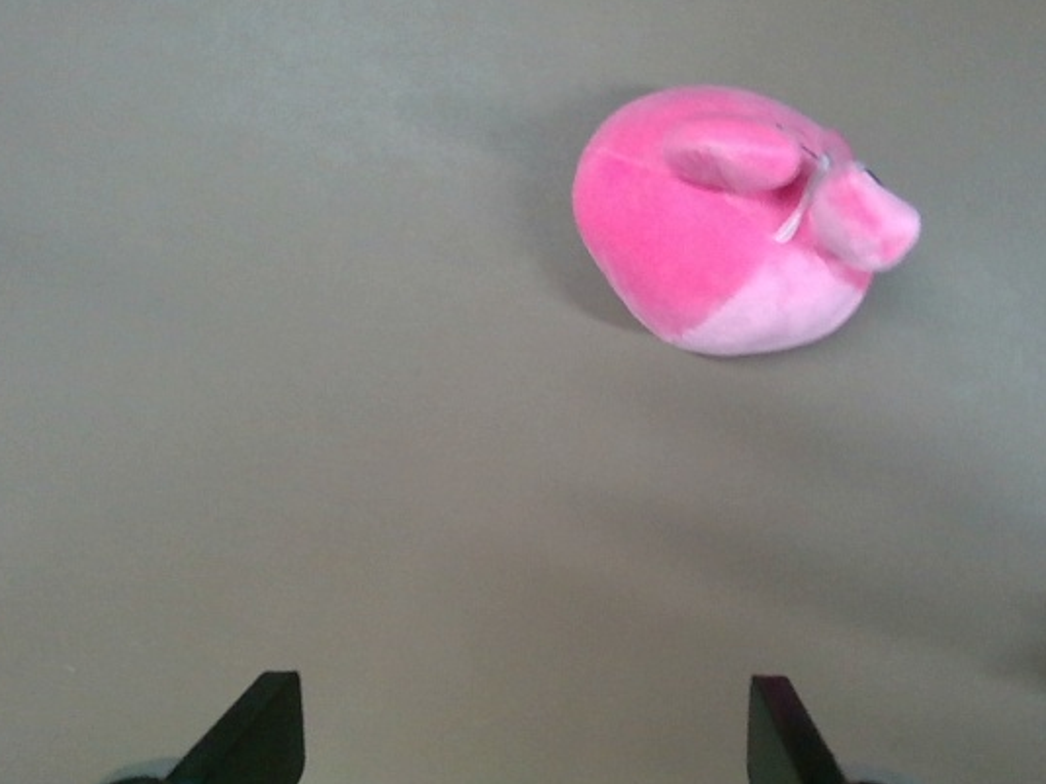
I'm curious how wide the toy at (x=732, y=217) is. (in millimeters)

169

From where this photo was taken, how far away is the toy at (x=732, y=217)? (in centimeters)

36.6

